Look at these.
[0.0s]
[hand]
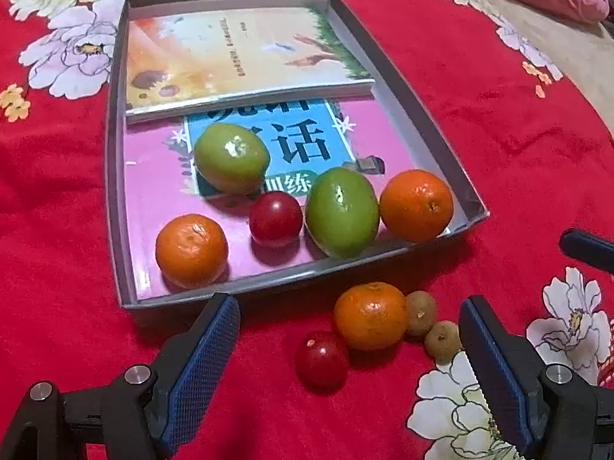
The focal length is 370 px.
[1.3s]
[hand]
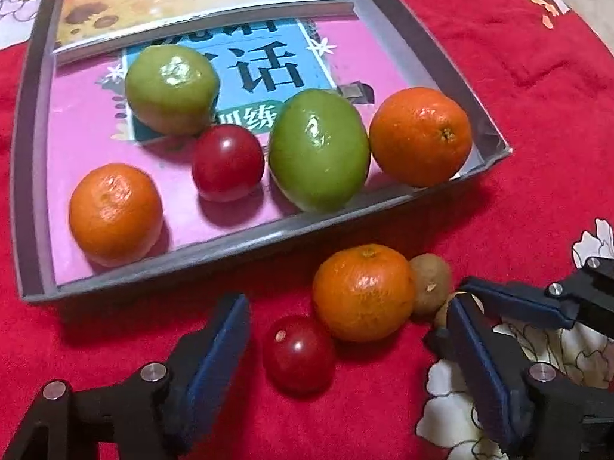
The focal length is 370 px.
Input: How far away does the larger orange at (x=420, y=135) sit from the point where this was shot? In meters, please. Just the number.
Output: 0.130
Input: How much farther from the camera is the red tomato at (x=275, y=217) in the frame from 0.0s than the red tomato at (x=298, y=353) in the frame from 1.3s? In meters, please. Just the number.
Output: 0.071
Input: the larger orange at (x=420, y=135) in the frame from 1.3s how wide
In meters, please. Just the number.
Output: 0.040
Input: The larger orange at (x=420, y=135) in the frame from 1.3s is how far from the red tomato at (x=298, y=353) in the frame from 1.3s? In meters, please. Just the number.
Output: 0.090
